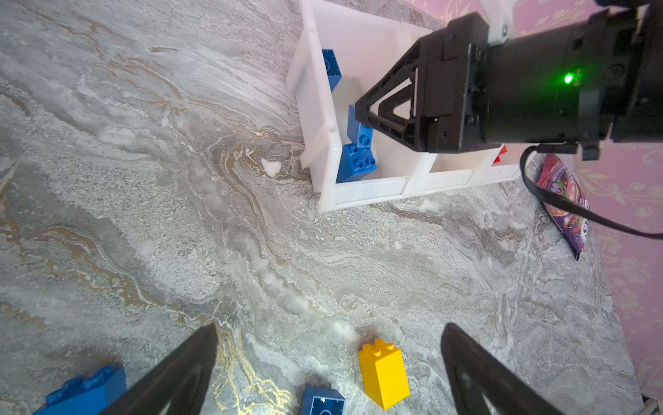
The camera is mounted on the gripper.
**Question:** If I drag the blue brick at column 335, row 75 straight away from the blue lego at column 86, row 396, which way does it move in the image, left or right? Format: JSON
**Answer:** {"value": "right"}

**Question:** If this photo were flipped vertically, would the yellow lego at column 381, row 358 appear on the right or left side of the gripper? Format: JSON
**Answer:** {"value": "right"}

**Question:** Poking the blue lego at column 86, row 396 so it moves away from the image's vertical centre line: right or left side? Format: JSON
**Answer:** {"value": "right"}

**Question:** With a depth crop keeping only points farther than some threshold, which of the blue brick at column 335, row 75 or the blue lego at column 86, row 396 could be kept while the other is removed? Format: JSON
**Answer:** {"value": "the blue brick"}

